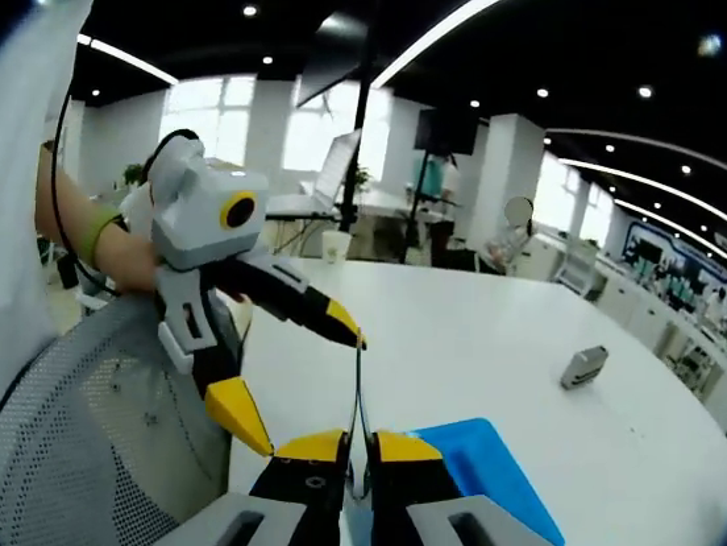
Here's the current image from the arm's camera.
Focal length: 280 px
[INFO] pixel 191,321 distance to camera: 13.5 centimetres
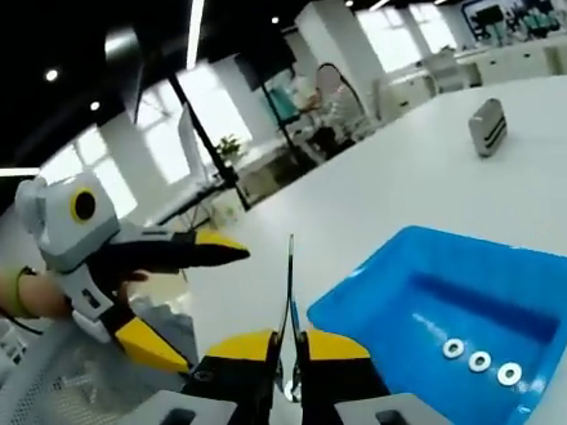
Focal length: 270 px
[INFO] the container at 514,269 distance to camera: 12.8 centimetres
